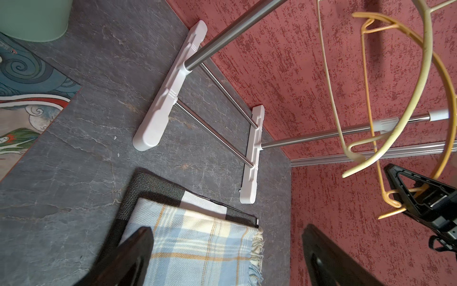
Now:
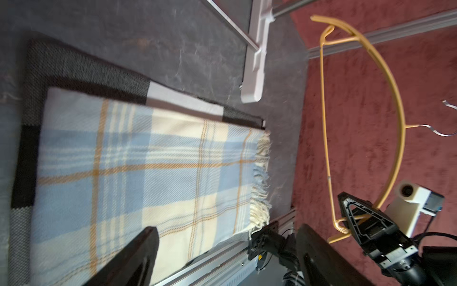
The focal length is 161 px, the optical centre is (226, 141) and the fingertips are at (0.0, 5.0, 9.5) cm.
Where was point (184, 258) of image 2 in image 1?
out of view
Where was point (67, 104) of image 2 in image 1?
[146, 208]
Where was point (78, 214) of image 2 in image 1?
out of view
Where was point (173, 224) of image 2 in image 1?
out of view
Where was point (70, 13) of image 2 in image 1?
[155, 155]
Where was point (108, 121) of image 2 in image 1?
[161, 218]
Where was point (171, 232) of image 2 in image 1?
out of view
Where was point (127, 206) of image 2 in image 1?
out of view
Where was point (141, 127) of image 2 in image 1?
[176, 224]
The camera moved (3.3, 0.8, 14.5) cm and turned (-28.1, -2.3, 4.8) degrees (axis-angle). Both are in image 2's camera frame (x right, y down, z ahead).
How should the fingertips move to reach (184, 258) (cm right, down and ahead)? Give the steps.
In image 1: out of view, so can't triangulate
Depth by eye ≈ 29.1 cm
Right of the camera ≈ -7.6 cm
Down from the camera ≈ 19.8 cm
From the fingertips = (right, down, depth) - fingertips = (-7.6, 19.8, 29.1) - (0.0, 5.0, 9.5) = (-7.6, 14.8, 19.6) cm
Between the fingers? no
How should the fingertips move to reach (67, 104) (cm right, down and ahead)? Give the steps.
In image 1: (146, 208)
Lens distortion: small
With the camera's turn undone = (146, 208) rotated by (28.1, 2.3, -4.8) degrees = (162, 131)
Disparity in x = 162 - 67 = 95 px
Pixels from centre = 162 - 226 = -64 px
Depth = (focal length × move right - pixels from centre × move ahead) / disparity = (161 × 3.3 - (-64) × 14.5) / 95 = (531.3 - (-928)) / 95 = 1459.3 / 95 = 15.4 cm
Right of the camera ≈ -15.3 cm
Down from the camera ≈ -3.4 cm
From the fingertips = (right, down, depth) - fingertips = (-15.3, -3.4, 15.4) - (0.0, 5.0, 9.5) = (-15.3, -8.4, 5.9) cm
Between the fingers? no
